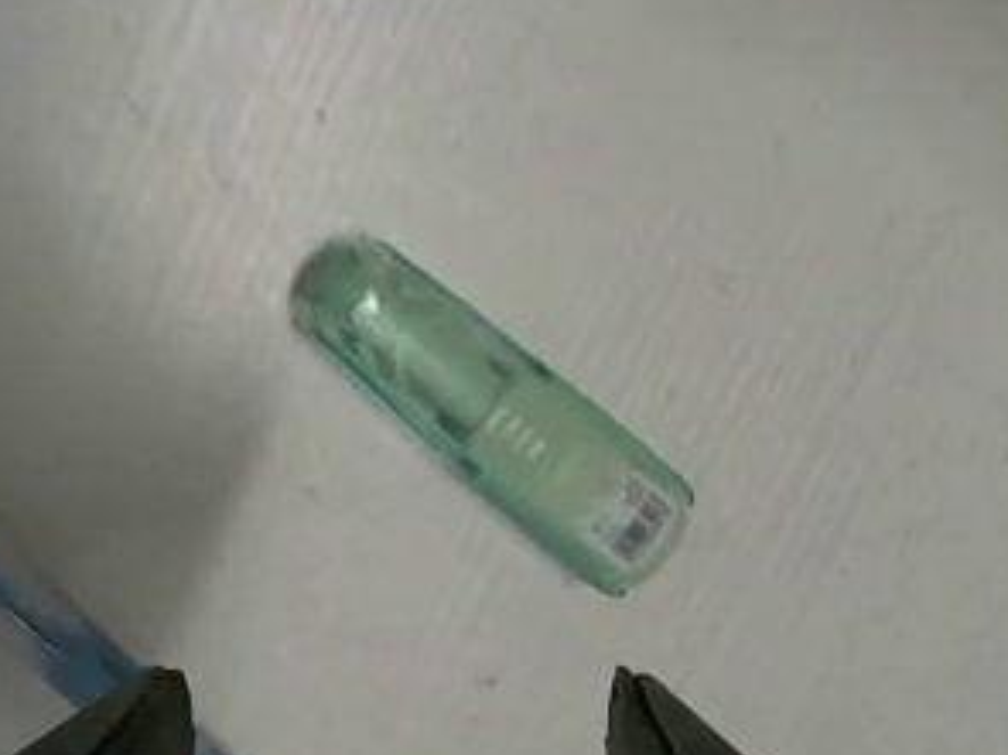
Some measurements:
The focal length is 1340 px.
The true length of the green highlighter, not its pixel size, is 3.4 inches.
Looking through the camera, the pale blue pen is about 9.0 inches away.
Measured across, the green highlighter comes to 0.9 inches.
